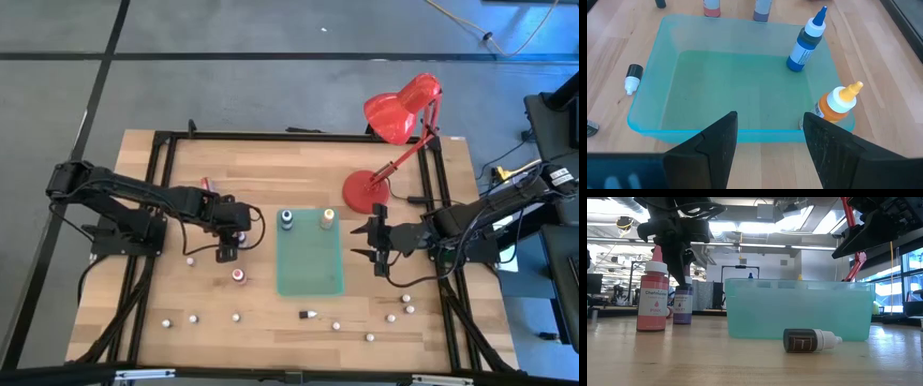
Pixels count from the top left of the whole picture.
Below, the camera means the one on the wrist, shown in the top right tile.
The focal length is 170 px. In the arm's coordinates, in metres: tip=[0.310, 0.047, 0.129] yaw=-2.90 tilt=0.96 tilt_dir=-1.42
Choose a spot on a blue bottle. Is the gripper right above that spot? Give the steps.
Blue bottle: at (806, 42)
Spot straight below the gripper: (749, 168)
Offset right in the image ≈ 0.078 m
Offset up in the image ≈ 0.170 m
Image right, in the arm's axes = (cos(yaw), sin(yaw)) = (cos(-2.90), sin(-2.90)) = (-0.971, -0.239)
Image up, in the arm's axes = (-sin(yaw), cos(yaw)) = (0.239, -0.971)
Move = offset right × image right + offset up × image up = 0.078 × (-0.971, -0.239) + 0.170 × (0.239, -0.971) = (-0.035, -0.184) m
Goal = tip + move = (0.310, 0.047) + (-0.035, -0.184) = (0.275, -0.137) m
Distance to move = √((-0.035)² + (-0.184)²) = 0.187 m
Lined up (within 0.02 m)? 0.187 ≥ 0.02, so no
